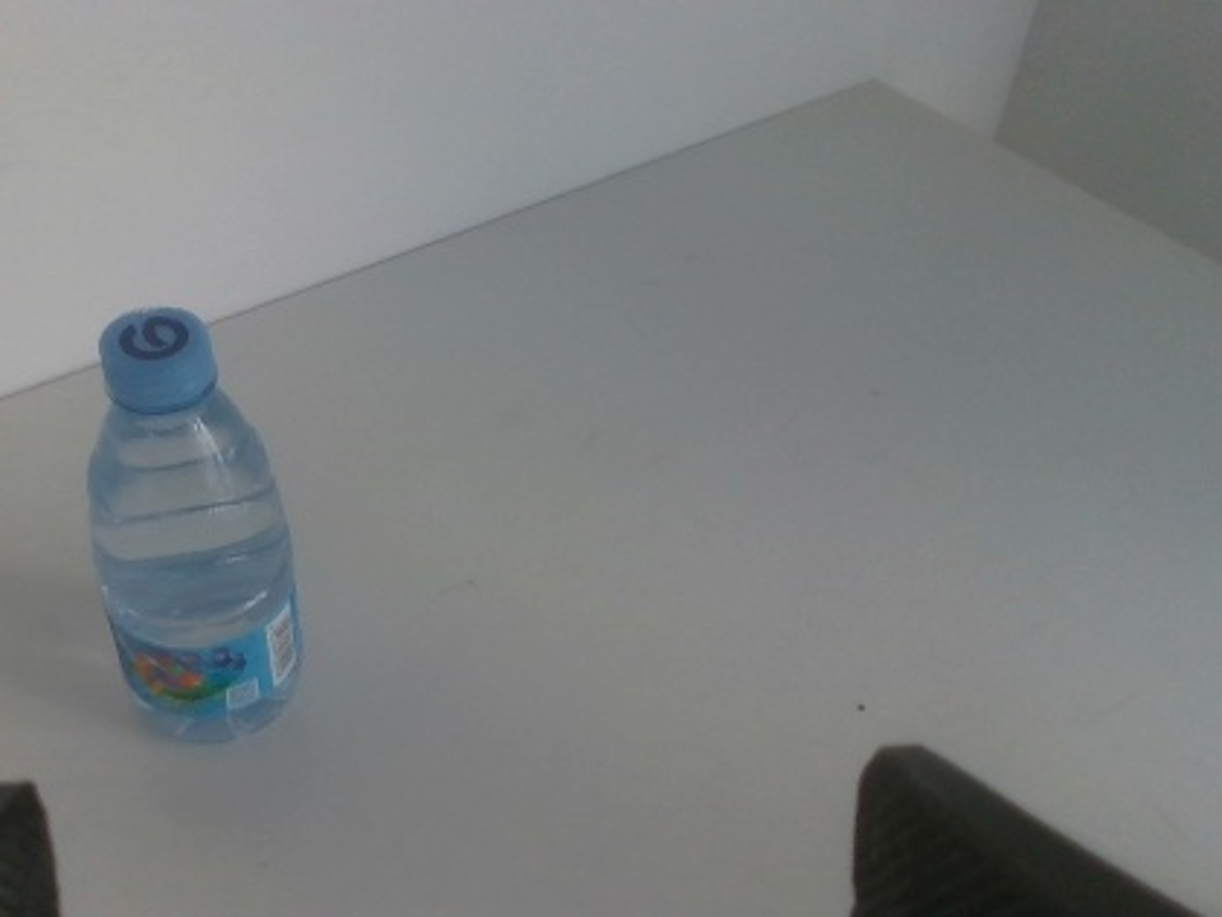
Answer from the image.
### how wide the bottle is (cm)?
around 5.9 cm

